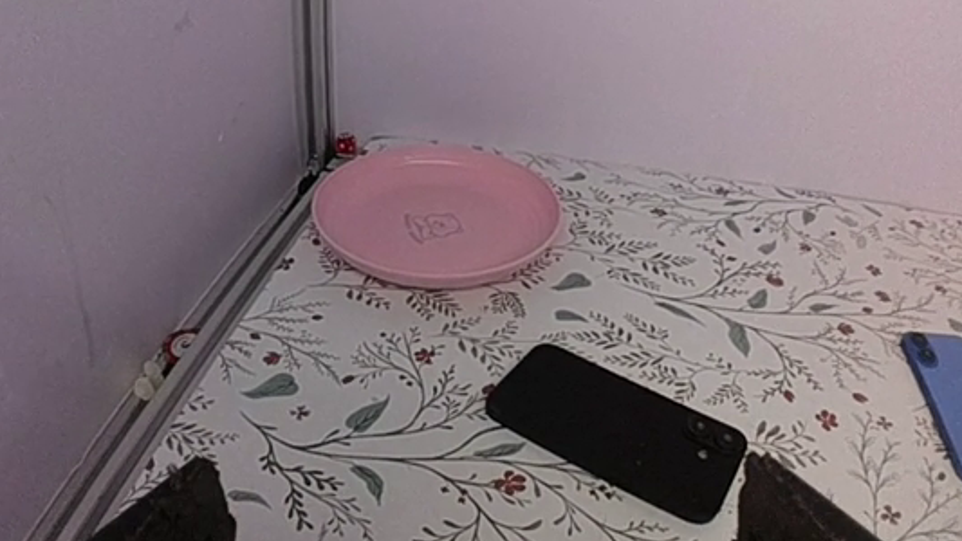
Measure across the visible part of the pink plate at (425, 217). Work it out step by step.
Actual span ≈ 19.4 cm
Edge pixels: (314, 217), (560, 217)
Span in the image = 560 − 314 = 246 px
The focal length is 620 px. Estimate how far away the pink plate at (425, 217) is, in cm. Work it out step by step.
Distance = focal length × actual span / span in the image = 620 × 19.4 / 246 = 48.9 cm
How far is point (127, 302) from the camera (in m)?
0.370
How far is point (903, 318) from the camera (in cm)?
42.1
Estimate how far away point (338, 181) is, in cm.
51.4
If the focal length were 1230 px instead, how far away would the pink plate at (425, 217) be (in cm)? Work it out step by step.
Distance = focal length × actual span / span in the image = 1230 × 19.4 / 246 = 97.0 cm
